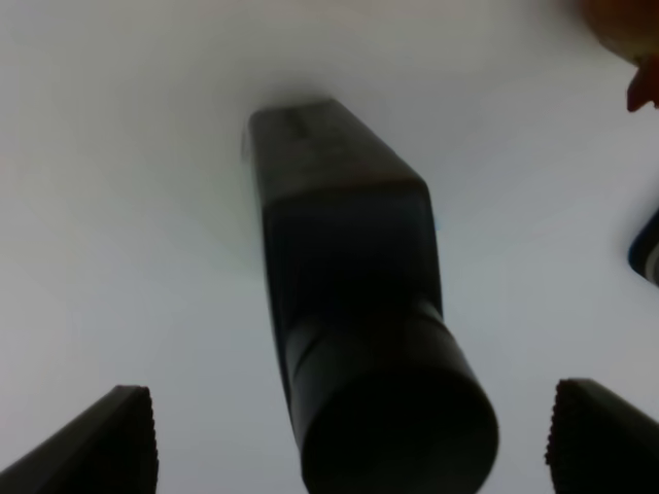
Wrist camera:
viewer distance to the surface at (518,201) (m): 0.253
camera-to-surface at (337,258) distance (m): 0.128
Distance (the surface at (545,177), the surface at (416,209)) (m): 0.141
